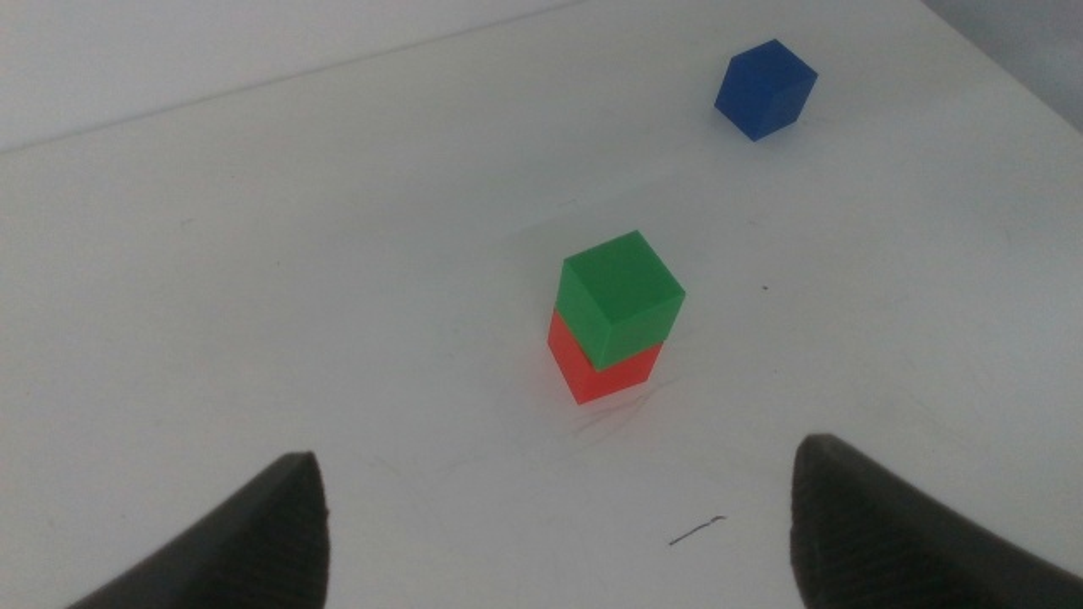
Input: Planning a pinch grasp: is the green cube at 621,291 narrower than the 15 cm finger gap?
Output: Yes.
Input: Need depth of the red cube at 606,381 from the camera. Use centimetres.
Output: 47.5
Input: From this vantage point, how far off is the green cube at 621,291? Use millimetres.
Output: 407
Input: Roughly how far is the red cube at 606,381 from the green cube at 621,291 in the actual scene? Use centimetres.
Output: 8.7
